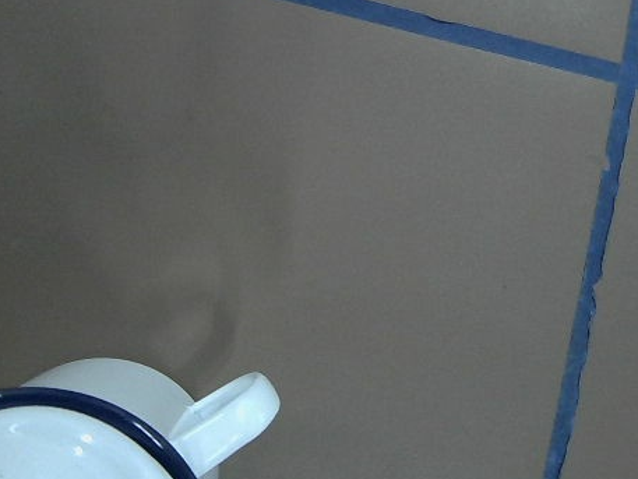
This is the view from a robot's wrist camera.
In this picture, how far from the camera is the spot at pixel (331, 49)? Use centimeters. Just the number. -> 29.4
depth from camera for the spot at pixel (64, 334)
Use centimeters. Just the number. -> 28.1
What's the camera depth reading for the spot at pixel (231, 67)? Use centimeters. Just the number. -> 29.0
If I'm looking through this camera, how far away is the spot at pixel (637, 261)? Use centimeters. Just the number. -> 30.5
From the camera, how far is the spot at pixel (240, 224)? Use centimeters. Just the number. -> 28.9
Distance of the spot at pixel (23, 374) from the lens? Use centimeters. Just the number. -> 27.9
What is the depth value of the spot at pixel (533, 62)? Use centimeters. Just the number. -> 30.2
